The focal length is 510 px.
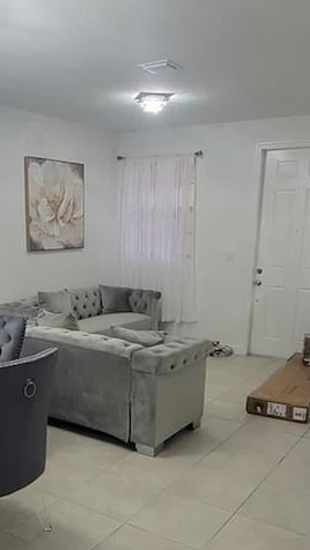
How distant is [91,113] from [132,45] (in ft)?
7.33

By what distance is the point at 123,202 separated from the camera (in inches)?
268

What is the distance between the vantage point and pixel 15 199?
5.34 meters

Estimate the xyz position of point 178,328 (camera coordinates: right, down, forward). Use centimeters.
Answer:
(29, 74, 653)

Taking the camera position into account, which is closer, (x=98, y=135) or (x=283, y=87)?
(x=283, y=87)

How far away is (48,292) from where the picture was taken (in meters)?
5.53

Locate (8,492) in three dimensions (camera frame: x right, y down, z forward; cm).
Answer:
(-64, 95, 207)

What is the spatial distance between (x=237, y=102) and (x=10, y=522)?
4.15m

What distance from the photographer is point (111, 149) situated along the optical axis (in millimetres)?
6732

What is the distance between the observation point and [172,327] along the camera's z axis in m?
6.55

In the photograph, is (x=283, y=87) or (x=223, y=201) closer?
(x=283, y=87)

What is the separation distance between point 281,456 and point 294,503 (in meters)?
0.61

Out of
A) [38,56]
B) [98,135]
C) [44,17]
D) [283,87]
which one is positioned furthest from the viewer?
[98,135]

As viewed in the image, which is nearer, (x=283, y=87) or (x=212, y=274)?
(x=283, y=87)

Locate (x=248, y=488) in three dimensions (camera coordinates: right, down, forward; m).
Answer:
(0.55, 1.28, 2.89)

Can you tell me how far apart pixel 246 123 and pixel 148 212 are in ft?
4.96

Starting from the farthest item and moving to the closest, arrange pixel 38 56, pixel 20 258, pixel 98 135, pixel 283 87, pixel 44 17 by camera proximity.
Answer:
1. pixel 98 135
2. pixel 20 258
3. pixel 283 87
4. pixel 38 56
5. pixel 44 17

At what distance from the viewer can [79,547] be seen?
223 centimetres

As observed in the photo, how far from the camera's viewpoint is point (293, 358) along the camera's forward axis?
17.4ft

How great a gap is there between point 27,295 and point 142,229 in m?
1.83

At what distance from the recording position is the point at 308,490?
2888 millimetres

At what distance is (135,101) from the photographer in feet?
16.5

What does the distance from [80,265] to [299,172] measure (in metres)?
2.66
